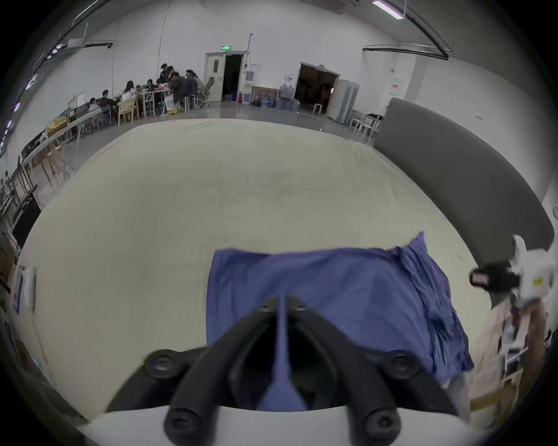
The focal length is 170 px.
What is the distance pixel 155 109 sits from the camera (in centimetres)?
308.7

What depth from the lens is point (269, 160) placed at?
0.568m

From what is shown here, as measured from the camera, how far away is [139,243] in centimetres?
25.1

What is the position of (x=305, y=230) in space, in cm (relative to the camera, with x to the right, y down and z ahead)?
(5.7, 1.6, 35.5)

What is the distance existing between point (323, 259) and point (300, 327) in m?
0.211

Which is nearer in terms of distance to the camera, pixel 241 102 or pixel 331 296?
pixel 331 296

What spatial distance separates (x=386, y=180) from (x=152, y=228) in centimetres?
91.6

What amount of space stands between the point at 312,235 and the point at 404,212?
45.1 cm

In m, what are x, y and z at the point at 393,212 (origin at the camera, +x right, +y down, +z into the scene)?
(0.399, -0.039, 0.492)

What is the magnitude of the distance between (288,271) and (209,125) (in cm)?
93.9

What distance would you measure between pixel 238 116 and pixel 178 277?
4.224 metres

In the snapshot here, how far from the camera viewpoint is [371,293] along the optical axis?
26.1cm

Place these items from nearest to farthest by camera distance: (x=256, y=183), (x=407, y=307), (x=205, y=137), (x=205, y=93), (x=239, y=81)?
(x=407, y=307)
(x=256, y=183)
(x=205, y=137)
(x=205, y=93)
(x=239, y=81)

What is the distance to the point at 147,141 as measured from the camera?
0.590 m

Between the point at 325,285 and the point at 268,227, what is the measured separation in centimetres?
16.3

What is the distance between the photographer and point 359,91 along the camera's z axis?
16.845ft

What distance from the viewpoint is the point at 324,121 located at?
194.19 inches

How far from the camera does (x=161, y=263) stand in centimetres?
23.7

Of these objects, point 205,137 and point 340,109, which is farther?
point 340,109

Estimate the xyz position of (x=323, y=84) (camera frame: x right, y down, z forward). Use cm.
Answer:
(187.8, -590.4, 525.5)

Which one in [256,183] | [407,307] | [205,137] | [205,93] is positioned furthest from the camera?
[205,93]

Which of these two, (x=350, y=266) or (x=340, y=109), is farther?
(x=340, y=109)

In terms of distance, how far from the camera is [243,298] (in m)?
0.228
